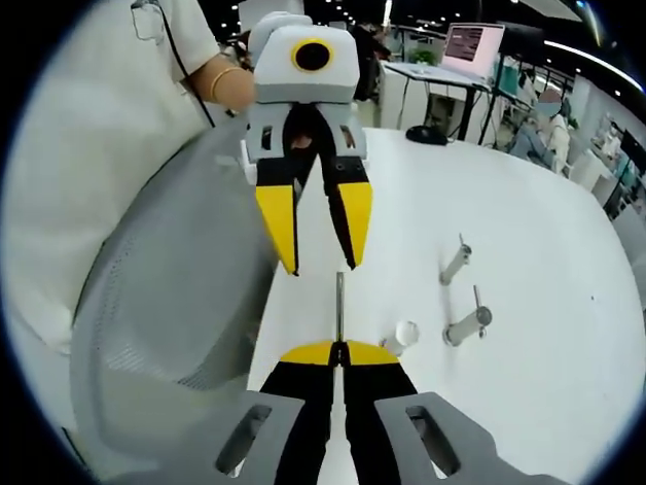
Question: Tell me how far it is between the surface at x=386, y=135 and the surface at x=351, y=140.
Answer: 42.0 cm

Question: What depth does the camera see the surface at x=439, y=126 at?
Answer: 195.0 cm

Question: Estimate the real-world distance between the surface at x=173, y=302 and the surface at x=357, y=227.
Answer: 20.9 cm

